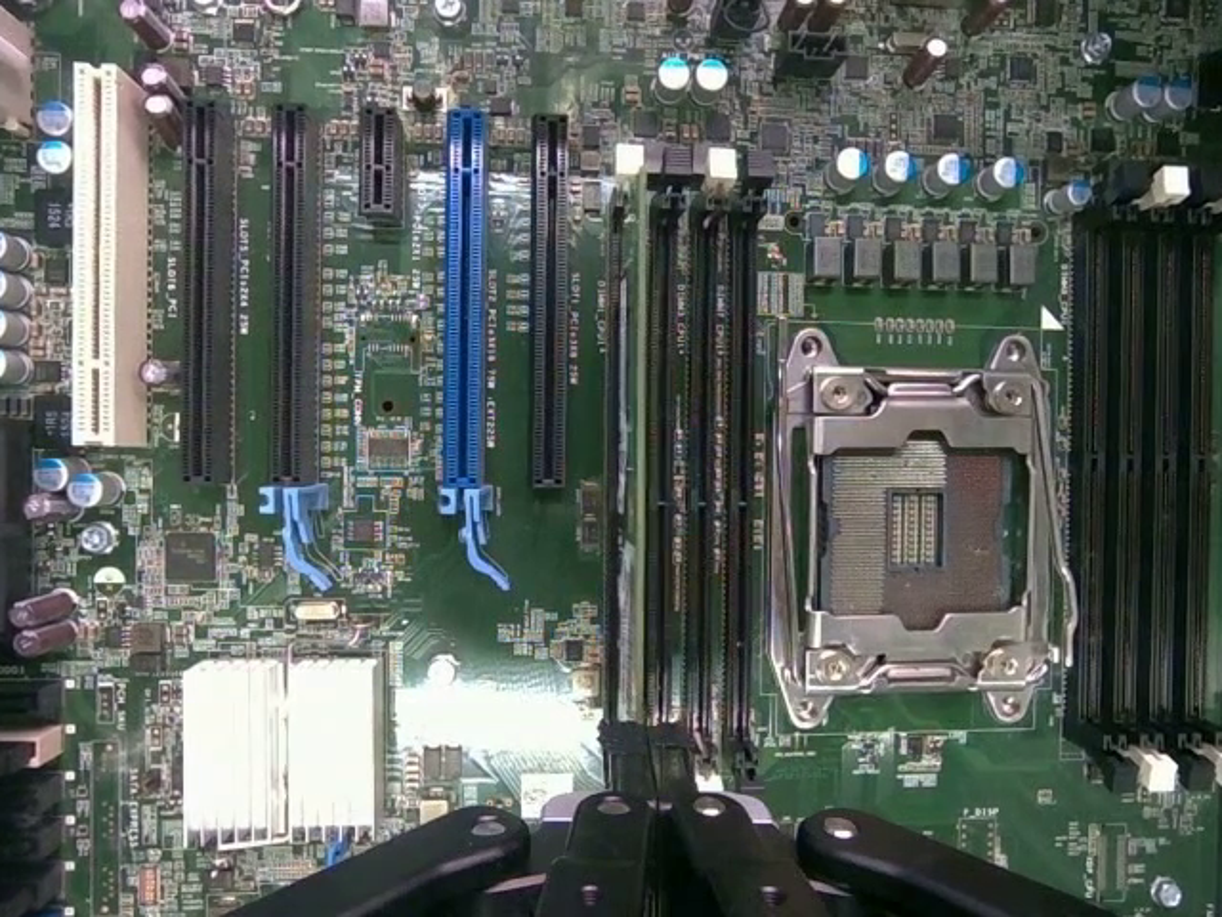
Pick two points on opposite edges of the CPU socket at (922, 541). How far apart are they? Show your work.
Physical span ~ 8.3 cm
Edge pixels: (921, 690), (925, 371)
Apparent span = sqrt((925 - 921)**2 + (690 - 371)**2) = 319 px
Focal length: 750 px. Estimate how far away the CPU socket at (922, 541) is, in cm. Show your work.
Distance = focal length * physical span / apparent span = 750 * 8.3 / 319 = 19.5 cm
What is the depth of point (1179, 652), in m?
0.201
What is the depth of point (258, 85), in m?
0.184
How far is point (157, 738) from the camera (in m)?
0.184
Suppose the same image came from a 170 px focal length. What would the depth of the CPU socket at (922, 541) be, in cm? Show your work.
Distance = focal length * physical span / apparent span = 170 * 8.3 / 319 = 4.4 cm
